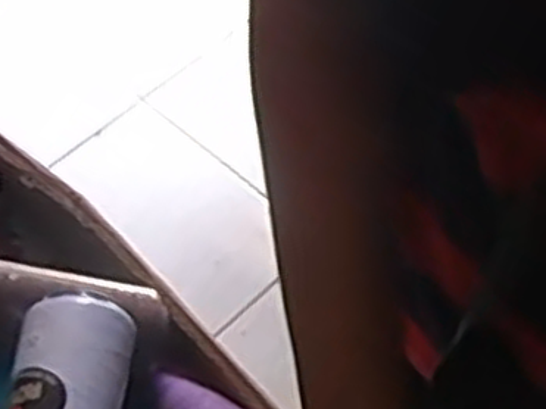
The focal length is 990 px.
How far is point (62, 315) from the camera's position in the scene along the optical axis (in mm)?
472

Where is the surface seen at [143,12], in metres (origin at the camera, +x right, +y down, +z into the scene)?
(-0.278, -0.415, 2.143)

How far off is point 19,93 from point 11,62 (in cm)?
6.4

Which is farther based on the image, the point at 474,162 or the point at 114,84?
the point at 114,84

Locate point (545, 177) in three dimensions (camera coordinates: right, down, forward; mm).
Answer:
(100, -10, 358)

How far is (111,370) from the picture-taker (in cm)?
45.7

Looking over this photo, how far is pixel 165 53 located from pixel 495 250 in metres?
1.800

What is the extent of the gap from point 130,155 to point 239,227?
0.198 meters

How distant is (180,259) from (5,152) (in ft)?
2.656

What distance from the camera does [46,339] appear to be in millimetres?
461

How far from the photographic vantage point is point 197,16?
2190 millimetres

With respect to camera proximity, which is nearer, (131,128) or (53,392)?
(53,392)

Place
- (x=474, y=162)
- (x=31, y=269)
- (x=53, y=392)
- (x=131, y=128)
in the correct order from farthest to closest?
(x=131, y=128) → (x=31, y=269) → (x=53, y=392) → (x=474, y=162)

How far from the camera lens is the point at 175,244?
4.717ft

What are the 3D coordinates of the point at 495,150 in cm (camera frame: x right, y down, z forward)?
(8.2, -2.0, 36.2)

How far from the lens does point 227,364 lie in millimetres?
544

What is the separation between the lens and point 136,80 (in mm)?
2094

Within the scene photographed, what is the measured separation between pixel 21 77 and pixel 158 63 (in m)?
0.306

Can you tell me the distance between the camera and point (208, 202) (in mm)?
1495

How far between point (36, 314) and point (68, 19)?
165.9 cm

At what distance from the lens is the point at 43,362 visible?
0.452m

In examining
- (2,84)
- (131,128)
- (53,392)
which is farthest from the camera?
(2,84)
